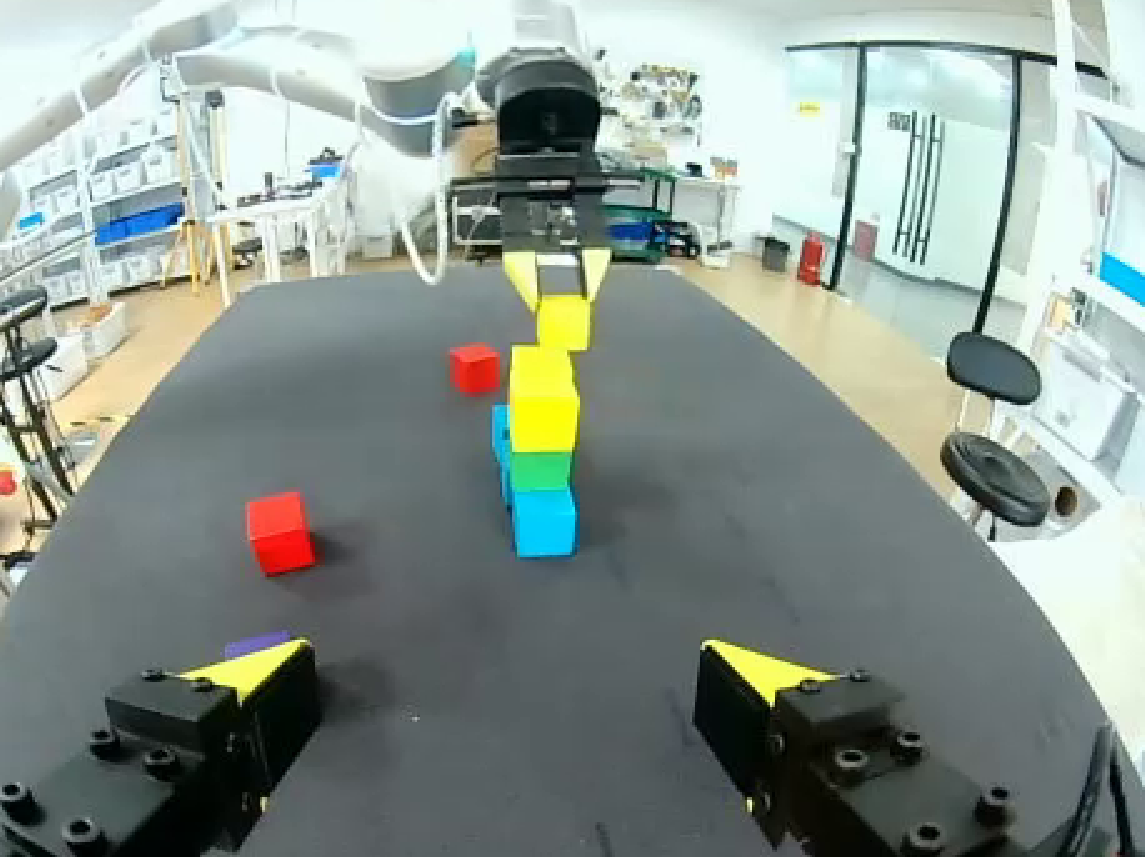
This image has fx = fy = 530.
The real width of the blue cube located at [541, 513] is roughly 3.2 cm.
The yellow cube located at [563, 313] has a depth from the camera of 33.0 cm.
The camera's distance to the red cube located at [278, 533] comes out to 24.6 cm.
